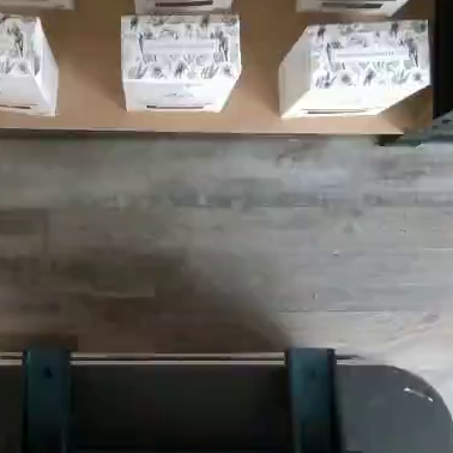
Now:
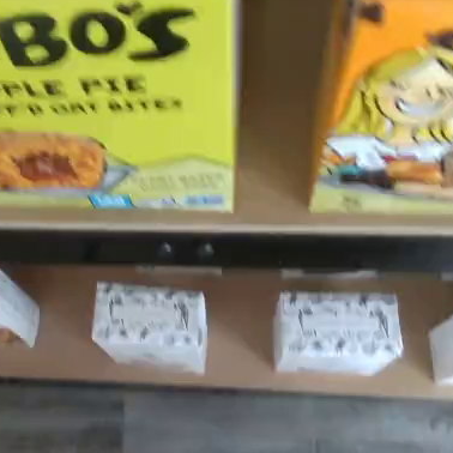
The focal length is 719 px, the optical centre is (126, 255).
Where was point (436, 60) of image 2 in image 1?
out of view
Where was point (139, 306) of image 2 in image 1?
out of view
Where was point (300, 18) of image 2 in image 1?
out of view
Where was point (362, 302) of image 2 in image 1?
[203, 24]
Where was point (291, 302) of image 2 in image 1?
[132, 25]
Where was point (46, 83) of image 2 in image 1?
out of view
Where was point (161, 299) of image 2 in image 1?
out of view
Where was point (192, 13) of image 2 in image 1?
out of view
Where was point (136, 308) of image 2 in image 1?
out of view
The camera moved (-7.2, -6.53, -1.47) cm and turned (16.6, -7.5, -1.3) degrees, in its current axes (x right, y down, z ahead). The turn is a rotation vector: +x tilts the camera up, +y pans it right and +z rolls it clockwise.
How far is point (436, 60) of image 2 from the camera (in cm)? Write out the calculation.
In image 1: out of view, so can't triangulate
Depth ≈ 21.5 cm
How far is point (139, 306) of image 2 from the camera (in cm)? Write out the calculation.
In image 1: out of view, so can't triangulate
Depth ≈ 81.9 cm
